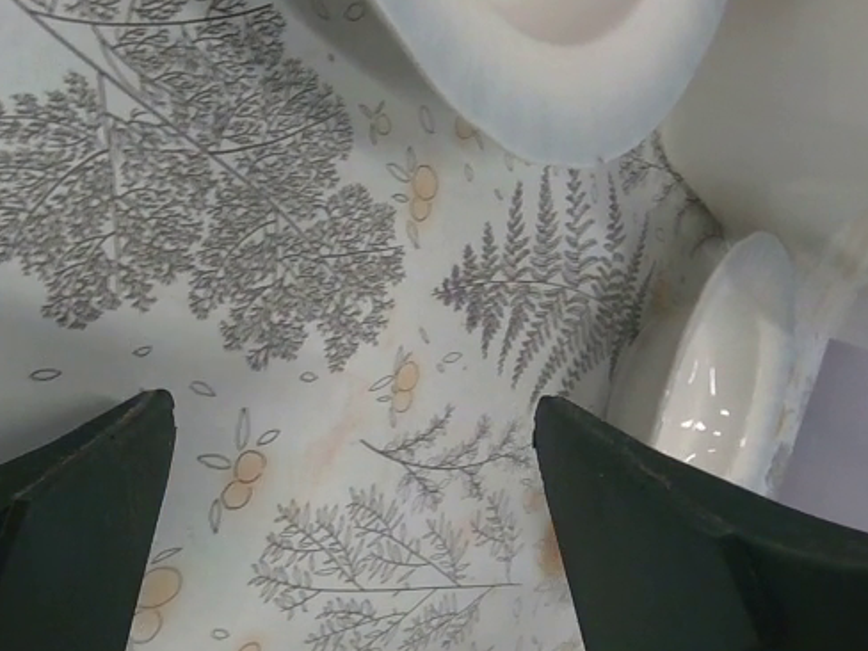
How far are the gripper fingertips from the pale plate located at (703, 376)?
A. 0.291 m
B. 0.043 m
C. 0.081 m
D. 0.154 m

A

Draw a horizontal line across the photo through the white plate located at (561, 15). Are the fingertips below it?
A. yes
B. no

A

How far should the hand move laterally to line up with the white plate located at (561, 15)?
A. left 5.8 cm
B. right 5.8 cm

B

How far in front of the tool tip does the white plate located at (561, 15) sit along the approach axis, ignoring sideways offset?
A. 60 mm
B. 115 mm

B

